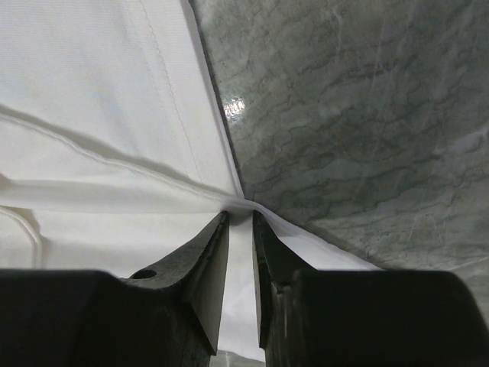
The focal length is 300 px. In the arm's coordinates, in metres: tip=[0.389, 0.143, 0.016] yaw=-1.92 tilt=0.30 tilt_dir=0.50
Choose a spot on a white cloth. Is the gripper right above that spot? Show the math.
White cloth: at (118, 168)
Going straight down, the gripper lands at: (240, 218)
Offset right in the picture ≈ -0.059 m
Offset up in the picture ≈ 0.023 m
Picture right, in the arm's axes = (cos(yaw), sin(yaw)) = (cos(-1.92), sin(-1.92)) = (-0.342, -0.940)
Picture up, in the arm's axes = (-sin(yaw), cos(yaw)) = (0.940, -0.342)
Move = offset right × picture right + offset up × picture up = -0.059 × (-0.342, -0.940) + 0.023 × (0.940, -0.342) = (0.042, 0.048) m
Goal = tip + move = (0.389, 0.143) + (0.042, 0.048) = (0.431, 0.191) m
Length of the move = √(0.042² + 0.048²) = 0.064 m
Lined up (within 0.02 m)? 0.064 ≥ 0.02, so no
